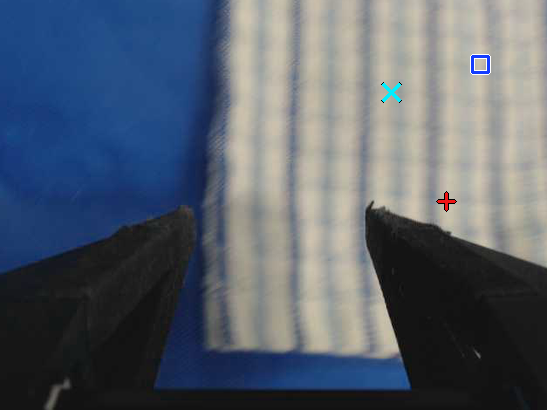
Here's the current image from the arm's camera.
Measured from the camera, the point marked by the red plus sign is 22.0 centimeters away.
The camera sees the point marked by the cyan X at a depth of 22.0 centimeters.
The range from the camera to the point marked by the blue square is 23.2 centimeters.
